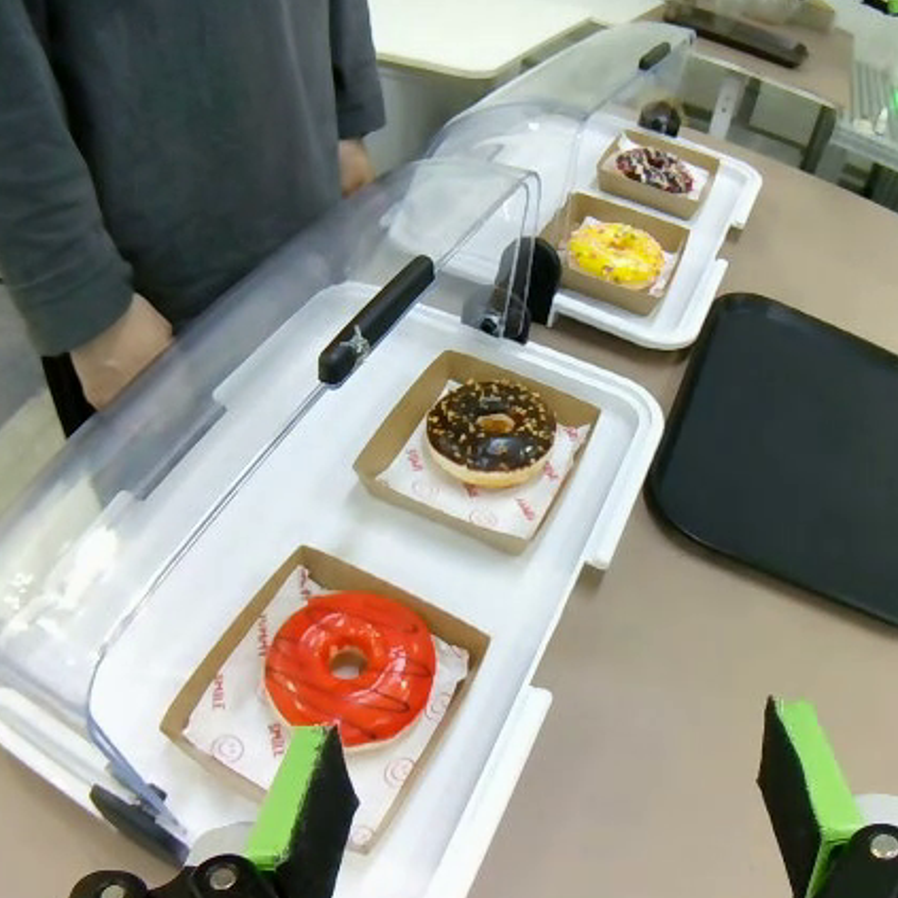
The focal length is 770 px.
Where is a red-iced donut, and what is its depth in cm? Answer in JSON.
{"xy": [364, 631], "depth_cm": 42.0}
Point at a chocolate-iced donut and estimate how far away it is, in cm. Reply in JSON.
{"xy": [491, 429], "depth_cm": 55.0}
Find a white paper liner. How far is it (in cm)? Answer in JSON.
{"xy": [236, 727], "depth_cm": 40.1}
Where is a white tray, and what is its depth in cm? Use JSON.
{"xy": [400, 890], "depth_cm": 36.0}
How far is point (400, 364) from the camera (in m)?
0.607
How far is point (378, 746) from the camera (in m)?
0.404
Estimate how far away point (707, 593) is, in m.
0.514
